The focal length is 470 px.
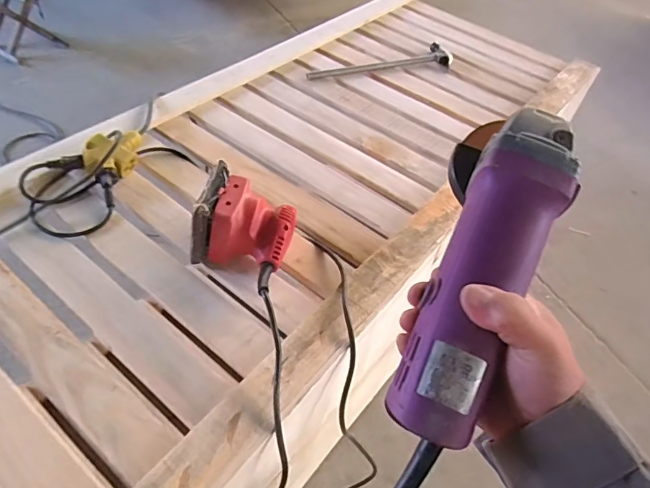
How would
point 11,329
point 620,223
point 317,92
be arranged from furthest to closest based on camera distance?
point 620,223
point 317,92
point 11,329

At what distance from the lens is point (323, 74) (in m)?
1.057

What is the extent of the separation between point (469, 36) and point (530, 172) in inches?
40.50

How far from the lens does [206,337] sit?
1.988 feet

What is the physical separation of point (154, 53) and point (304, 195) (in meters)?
1.706

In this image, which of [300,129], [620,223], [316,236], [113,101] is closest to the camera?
[316,236]

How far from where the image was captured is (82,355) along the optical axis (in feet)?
1.848

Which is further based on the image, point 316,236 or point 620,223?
point 620,223

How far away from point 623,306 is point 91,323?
4.572 ft

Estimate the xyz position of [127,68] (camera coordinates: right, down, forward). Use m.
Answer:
(-0.846, -0.753, 2.017)

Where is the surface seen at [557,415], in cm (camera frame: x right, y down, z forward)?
(14.4, 10.6, 29.0)

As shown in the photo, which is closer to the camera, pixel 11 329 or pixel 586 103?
pixel 11 329

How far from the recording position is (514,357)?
296 mm

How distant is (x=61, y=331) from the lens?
58.4cm

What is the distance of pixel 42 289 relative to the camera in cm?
62.3

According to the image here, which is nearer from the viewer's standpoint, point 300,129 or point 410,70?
point 300,129

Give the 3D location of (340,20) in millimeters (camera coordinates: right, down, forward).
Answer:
(42, -595, 1251)

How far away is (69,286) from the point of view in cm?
62.7

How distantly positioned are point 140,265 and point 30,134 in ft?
4.332

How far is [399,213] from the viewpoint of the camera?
2.484ft

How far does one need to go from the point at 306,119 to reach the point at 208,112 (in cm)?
19.4

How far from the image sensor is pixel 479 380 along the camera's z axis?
0.965ft

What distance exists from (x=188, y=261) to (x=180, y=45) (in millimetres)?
1876
